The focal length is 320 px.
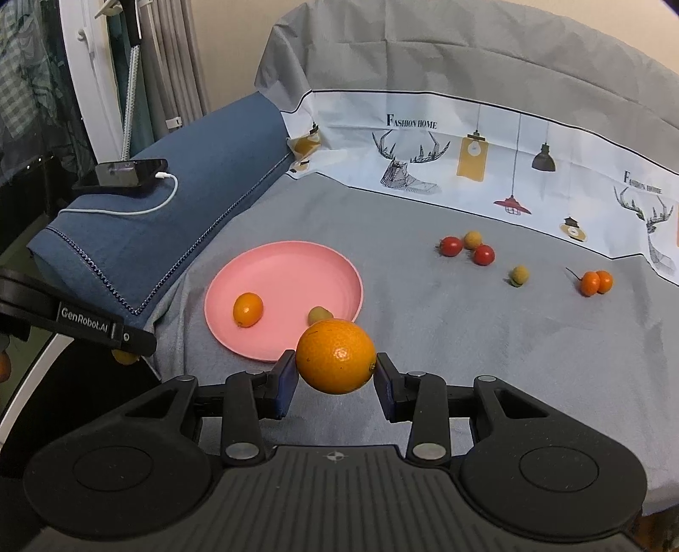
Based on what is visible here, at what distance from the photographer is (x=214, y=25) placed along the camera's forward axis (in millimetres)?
747

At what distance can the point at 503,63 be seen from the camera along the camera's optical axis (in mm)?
489

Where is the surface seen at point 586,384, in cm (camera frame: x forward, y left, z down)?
(28.7, -30.6, 12.3)

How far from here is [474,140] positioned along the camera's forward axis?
1.975ft

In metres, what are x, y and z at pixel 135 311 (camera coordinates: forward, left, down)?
(0.339, 0.252, 0.034)

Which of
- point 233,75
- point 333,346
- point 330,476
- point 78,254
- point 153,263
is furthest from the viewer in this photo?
point 233,75

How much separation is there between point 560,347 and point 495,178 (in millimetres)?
417

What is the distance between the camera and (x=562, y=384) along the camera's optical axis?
0.964ft

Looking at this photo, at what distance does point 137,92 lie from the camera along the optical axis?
638mm

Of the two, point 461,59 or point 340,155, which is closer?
point 461,59

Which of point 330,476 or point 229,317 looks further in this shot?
point 229,317

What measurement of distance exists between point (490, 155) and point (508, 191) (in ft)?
0.31

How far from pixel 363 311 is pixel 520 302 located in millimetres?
221

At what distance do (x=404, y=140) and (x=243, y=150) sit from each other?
0.36m

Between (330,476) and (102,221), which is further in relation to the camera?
(102,221)

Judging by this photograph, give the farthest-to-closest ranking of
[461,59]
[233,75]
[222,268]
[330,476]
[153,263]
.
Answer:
[233,75] > [461,59] > [222,268] > [153,263] > [330,476]

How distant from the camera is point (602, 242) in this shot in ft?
1.52

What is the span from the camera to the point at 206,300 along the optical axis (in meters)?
0.38

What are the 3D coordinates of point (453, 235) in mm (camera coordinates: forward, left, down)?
(500, -193, -82)

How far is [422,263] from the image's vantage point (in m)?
0.46

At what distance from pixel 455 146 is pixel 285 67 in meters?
0.44

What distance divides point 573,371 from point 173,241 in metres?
0.56

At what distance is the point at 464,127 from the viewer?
1.954 ft
